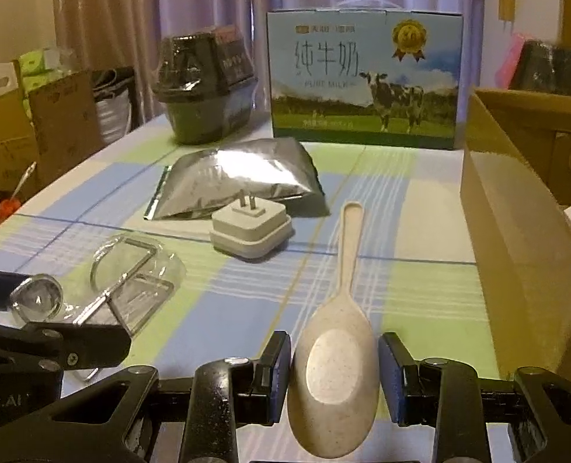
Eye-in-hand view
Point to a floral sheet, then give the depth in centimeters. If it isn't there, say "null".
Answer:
null
Are the camera and the box @ (528, 255) separated by more than 36 cm? Yes or no? If it isn't there, say "null".
Answer:
No
Is it the spot at pixel (489, 281) or the spot at pixel (383, 28) that's farther from the camera?
Answer:
The spot at pixel (383, 28)
Please tell me the depth of the spot at pixel (201, 360) as seen from the camera. [centimeters]
Answer:
~27.6 cm
